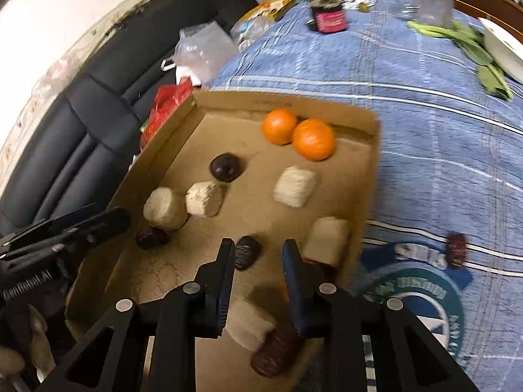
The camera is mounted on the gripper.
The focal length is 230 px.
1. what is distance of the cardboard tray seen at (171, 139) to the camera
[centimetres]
roughly 23.5 centimetres
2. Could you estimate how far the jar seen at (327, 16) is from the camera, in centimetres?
roughly 26.0 centimetres
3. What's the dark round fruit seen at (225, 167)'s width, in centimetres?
roughly 2.9 centimetres
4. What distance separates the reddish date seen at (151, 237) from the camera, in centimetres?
roughly 17.7 centimetres
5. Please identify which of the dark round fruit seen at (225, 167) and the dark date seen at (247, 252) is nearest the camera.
the dark date
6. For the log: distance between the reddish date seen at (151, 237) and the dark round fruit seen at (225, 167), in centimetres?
roughly 9.0 centimetres
